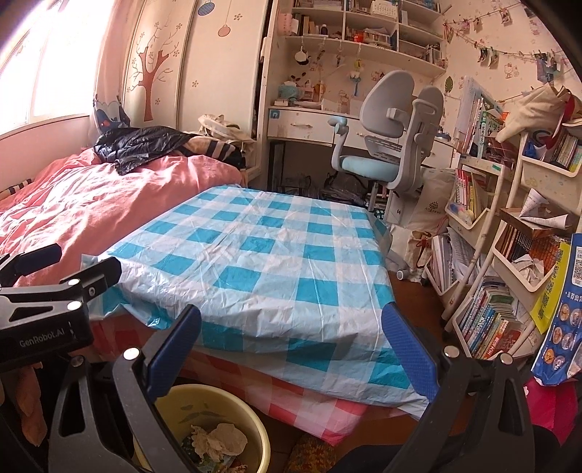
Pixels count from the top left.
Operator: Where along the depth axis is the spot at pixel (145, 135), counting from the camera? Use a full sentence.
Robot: In camera coordinates, the spot at pixel (145, 135) has a depth of 91.7 cm.
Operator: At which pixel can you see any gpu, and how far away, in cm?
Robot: The camera can't see the gpu from here.
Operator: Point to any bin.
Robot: (233, 404)
